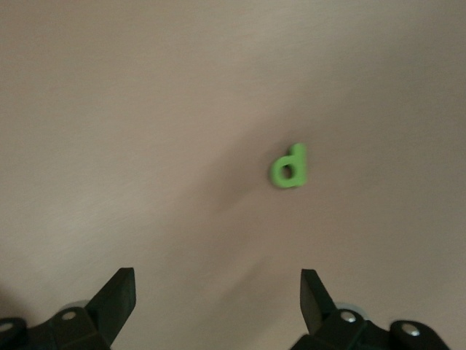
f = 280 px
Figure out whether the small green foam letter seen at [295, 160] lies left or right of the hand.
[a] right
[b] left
a

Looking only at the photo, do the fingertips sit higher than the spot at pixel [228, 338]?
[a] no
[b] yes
b

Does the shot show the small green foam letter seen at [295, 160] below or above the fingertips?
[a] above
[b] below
a

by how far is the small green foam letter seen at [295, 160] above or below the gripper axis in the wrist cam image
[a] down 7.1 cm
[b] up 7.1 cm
b

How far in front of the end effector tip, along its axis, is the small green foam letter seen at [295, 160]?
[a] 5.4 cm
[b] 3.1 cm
a

